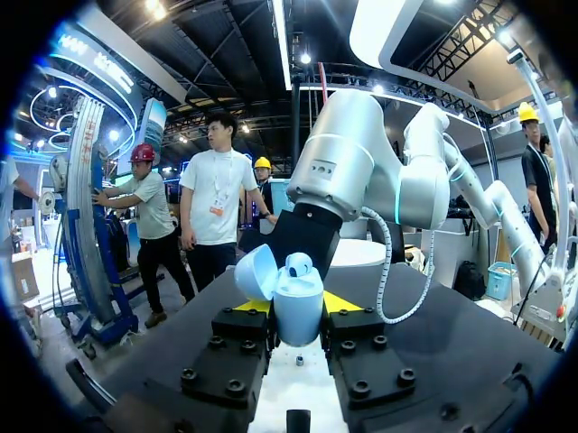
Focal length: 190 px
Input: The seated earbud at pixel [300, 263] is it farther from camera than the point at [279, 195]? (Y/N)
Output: N
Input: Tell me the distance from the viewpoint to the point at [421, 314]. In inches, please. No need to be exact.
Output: The point at [421, 314] sits about 12 in away.
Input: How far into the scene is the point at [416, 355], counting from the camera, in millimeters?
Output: 183 mm, roughly.
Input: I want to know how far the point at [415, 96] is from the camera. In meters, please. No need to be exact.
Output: Maybe 2.65 m.
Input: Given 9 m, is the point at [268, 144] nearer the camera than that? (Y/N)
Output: Y
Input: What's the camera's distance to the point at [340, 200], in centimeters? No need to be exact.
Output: Roughly 19 cm from the viewpoint.
